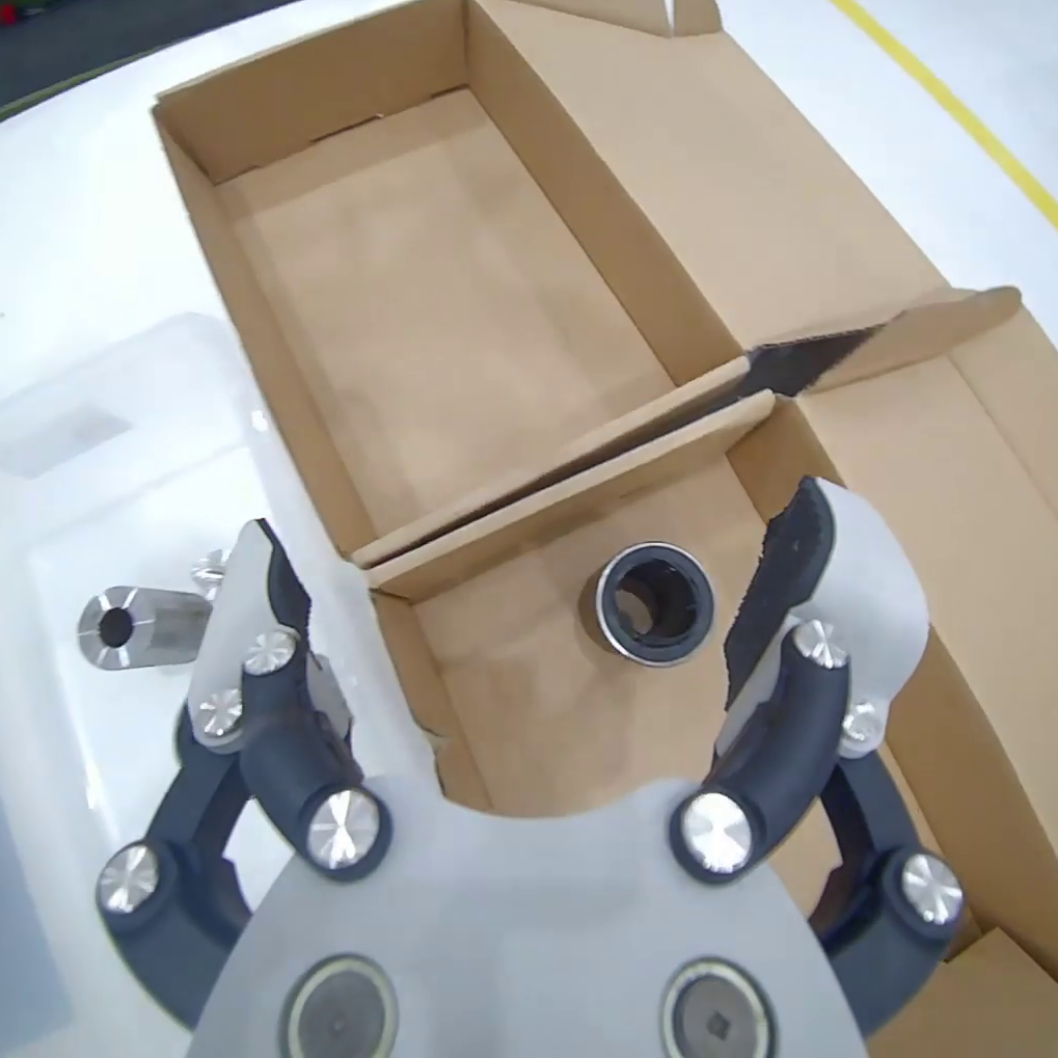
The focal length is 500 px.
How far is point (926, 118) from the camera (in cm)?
125.4
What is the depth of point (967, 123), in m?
1.271
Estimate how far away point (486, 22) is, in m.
0.306
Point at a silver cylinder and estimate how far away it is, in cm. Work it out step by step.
Position in the image: (129, 625)
Edge pixels: (141, 666), (146, 587)
Size in the image = sqrt((146 - 141)^2 + (666 - 587)^2) = 79 px
True size: about 3.6 cm
Depth = focal length * true size / size in the image = 500 * 3.6 / 79 = 22.8 cm
